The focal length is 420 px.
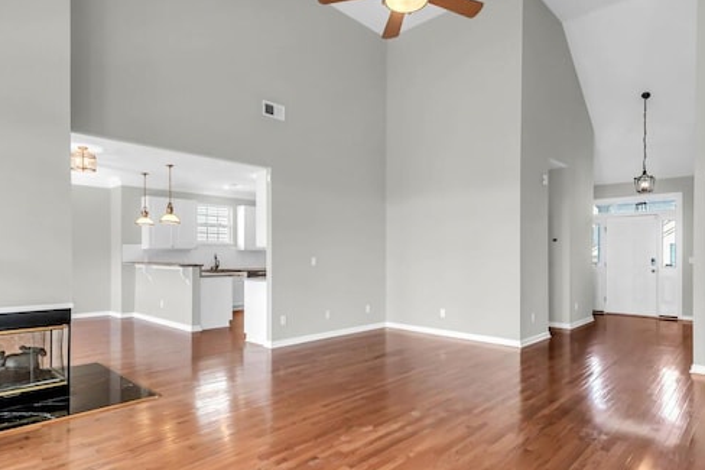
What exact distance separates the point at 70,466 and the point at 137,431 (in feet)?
1.67

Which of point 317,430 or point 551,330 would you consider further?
point 551,330

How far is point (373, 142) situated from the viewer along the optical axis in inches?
283

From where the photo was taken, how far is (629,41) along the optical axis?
648 cm

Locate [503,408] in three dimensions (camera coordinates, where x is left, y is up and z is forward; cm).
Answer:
(-126, -144, 336)

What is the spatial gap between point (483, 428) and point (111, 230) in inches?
353

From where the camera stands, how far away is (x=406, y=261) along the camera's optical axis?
6.92m

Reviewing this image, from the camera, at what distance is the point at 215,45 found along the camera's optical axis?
524 cm

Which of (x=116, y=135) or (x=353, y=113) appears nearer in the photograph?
(x=116, y=135)

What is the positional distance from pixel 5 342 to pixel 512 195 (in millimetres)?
5620

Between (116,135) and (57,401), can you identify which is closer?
(57,401)

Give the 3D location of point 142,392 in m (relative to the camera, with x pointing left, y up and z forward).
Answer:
(1.92, -1.45, 3.83)

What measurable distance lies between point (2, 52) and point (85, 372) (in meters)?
3.07

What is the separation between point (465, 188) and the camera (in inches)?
244

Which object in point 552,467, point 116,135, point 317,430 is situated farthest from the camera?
point 116,135

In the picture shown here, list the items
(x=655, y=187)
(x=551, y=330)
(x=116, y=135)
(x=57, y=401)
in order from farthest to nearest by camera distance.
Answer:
(x=655, y=187)
(x=551, y=330)
(x=116, y=135)
(x=57, y=401)

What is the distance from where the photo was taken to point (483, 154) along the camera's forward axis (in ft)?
19.7

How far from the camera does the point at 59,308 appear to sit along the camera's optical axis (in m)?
3.65

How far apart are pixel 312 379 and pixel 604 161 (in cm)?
768

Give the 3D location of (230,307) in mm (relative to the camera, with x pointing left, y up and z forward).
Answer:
(2190, -1313, 7562)

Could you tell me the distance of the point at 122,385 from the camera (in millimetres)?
4052

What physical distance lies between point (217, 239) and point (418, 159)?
5768 mm

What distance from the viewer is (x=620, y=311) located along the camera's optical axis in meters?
8.49
